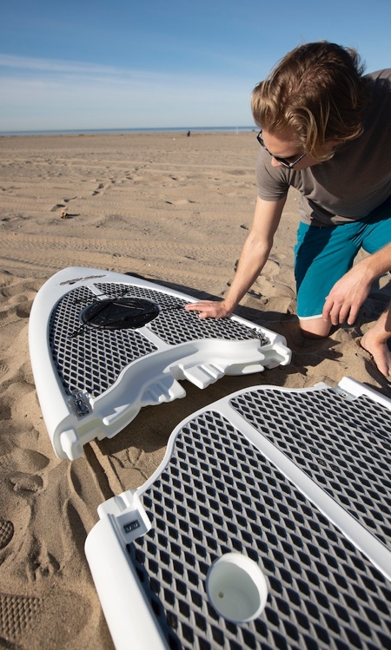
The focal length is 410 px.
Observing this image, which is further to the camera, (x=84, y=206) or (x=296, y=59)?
(x=84, y=206)

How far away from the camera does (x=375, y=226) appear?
2.13m

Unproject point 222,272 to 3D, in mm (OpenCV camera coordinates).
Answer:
(188, -371, 2920)

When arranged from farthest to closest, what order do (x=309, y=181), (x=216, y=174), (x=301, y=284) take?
(x=216, y=174)
(x=301, y=284)
(x=309, y=181)

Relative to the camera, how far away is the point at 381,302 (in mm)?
2543

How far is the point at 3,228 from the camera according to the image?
3816mm

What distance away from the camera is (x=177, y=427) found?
3.92 ft

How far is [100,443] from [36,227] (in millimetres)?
3012

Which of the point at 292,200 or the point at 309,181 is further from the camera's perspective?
the point at 292,200

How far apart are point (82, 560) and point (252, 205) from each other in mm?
4028

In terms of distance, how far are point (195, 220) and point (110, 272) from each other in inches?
77.6

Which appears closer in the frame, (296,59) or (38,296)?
(296,59)

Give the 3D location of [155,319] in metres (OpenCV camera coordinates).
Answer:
(-0.18, -0.02, 1.80)

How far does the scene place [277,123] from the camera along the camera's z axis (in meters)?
1.33

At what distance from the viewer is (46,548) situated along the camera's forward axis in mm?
1105

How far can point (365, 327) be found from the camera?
2.27m

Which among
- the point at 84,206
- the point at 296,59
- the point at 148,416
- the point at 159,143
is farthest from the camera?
the point at 159,143

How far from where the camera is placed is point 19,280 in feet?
8.88

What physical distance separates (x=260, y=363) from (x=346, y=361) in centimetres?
48

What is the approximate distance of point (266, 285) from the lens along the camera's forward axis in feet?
8.96

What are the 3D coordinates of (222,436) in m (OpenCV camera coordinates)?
(0.08, 0.32, 1.17)

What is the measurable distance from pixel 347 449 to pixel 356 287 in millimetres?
697

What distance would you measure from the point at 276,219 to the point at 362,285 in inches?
24.0
